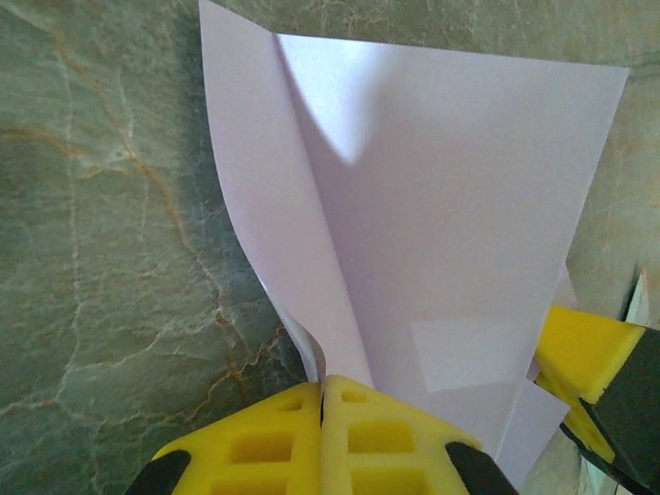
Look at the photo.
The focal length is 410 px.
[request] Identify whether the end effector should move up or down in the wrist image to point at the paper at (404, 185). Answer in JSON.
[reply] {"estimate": "up"}
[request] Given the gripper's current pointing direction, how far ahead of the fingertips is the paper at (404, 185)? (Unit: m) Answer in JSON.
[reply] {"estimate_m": 0.045}
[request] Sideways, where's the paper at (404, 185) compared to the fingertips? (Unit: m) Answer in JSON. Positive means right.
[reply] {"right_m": 0.021}
